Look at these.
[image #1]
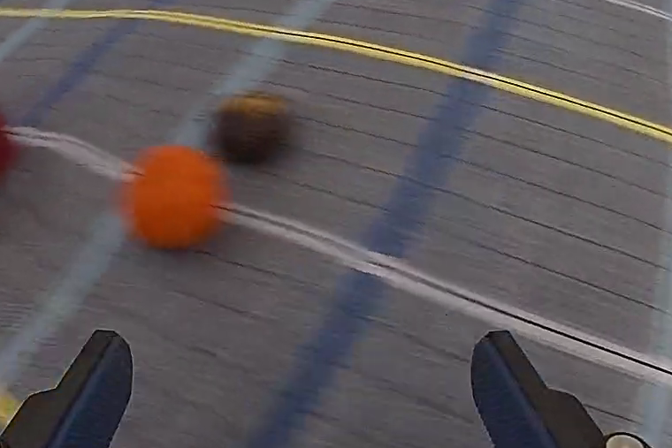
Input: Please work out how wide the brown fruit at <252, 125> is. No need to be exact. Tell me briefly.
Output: Somewhere near 32 millimetres.
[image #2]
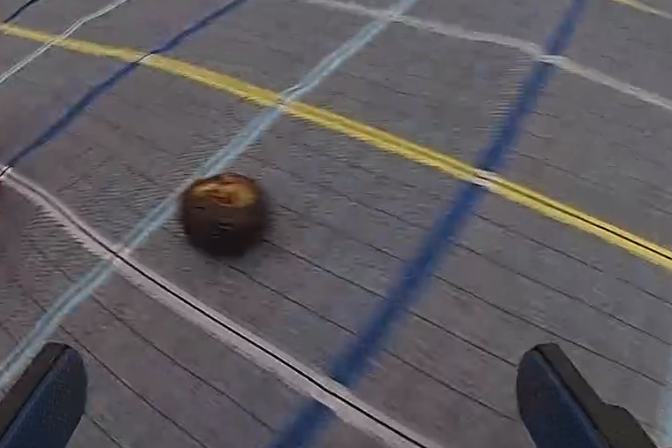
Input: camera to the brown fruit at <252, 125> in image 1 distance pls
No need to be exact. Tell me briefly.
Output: Its depth is about 210 millimetres.
